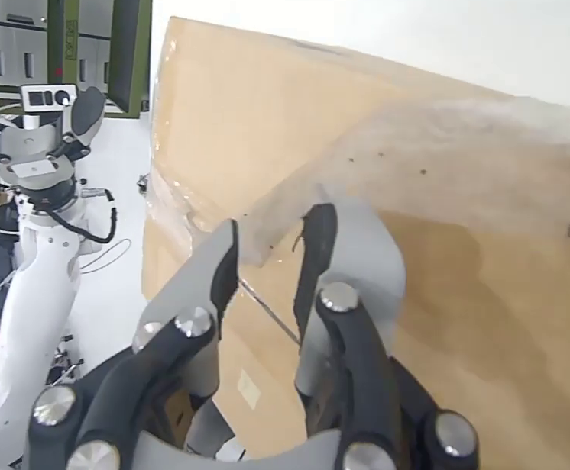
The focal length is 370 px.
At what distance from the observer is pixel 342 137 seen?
13.5 centimetres

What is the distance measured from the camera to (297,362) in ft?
0.597

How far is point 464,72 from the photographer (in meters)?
0.251

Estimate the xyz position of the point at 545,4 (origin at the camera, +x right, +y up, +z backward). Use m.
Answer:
(0.154, 0.135, -0.211)

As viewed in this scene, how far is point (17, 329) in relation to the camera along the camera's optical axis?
43.6 cm

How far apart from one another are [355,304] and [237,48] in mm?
140

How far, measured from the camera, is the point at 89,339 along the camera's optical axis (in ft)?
11.069

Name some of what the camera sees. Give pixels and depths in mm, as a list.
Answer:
- box [535, 327]: 105 mm

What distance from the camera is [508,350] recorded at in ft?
0.363

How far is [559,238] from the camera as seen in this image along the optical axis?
3.81 inches

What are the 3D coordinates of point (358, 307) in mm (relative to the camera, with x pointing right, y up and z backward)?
(16, -17, -85)

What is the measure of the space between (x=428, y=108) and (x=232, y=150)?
0.330ft

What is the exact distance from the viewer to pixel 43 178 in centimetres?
36.3

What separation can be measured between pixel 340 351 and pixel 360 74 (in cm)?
9.6

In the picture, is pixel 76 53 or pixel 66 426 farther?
pixel 76 53

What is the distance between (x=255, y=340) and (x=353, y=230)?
0.416 ft

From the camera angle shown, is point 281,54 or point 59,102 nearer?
point 281,54

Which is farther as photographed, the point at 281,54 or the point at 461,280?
the point at 281,54
